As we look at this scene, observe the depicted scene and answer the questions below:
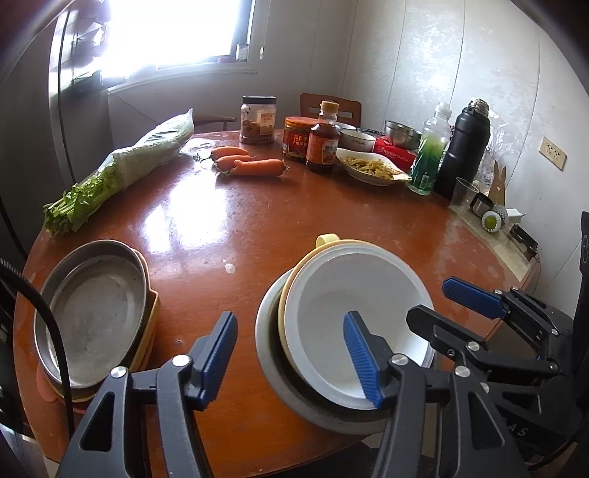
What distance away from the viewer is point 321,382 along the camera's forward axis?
106mm

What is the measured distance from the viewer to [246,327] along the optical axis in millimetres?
187

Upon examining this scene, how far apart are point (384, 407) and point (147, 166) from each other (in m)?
0.496

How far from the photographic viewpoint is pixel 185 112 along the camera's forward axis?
1.030 meters

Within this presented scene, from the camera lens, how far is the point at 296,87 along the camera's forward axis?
1.168m

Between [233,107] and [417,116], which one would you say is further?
[233,107]

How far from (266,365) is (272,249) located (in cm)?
15.6

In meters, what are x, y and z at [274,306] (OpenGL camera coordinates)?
(-0.013, -0.034, -0.155)

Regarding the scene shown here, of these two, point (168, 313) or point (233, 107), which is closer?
point (168, 313)

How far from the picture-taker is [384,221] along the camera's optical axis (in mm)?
342

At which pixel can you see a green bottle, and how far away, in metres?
[429, 162], 0.402 metres

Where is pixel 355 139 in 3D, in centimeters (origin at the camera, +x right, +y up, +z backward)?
(17.4, 32.4, -54.8)

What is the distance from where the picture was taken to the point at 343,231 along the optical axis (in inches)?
12.00

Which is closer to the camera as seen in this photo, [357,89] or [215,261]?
[215,261]

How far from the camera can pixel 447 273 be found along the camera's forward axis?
0.271 m

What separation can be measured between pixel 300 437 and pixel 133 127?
59.97 inches

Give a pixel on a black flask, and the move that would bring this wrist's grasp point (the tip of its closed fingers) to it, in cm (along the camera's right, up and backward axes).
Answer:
[462, 151], offset (41.9, 29.5, -26.2)

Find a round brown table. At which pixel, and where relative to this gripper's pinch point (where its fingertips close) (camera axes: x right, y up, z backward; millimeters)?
(295, 221), offset (4, 84, -178)

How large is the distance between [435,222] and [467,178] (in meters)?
0.219

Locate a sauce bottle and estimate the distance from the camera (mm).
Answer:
[323, 142], 399 mm

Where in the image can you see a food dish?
(372, 169)

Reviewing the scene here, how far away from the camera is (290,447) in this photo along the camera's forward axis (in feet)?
0.387
